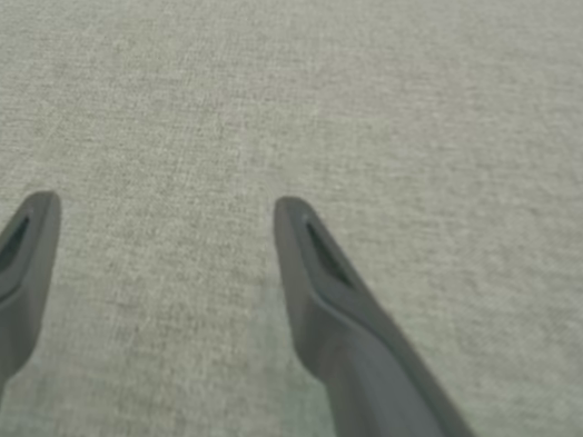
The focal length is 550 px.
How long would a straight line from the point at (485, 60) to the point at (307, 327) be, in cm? 14.4 centimeters
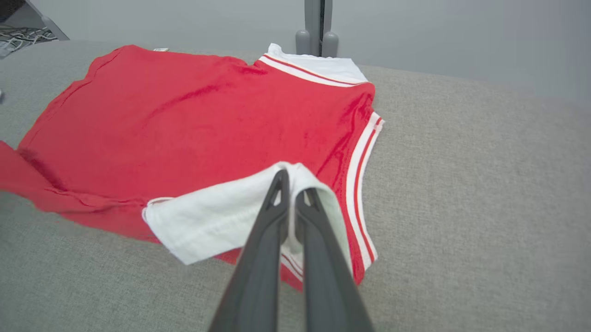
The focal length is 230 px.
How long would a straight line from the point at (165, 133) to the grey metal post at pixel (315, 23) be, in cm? 45.1 centimeters
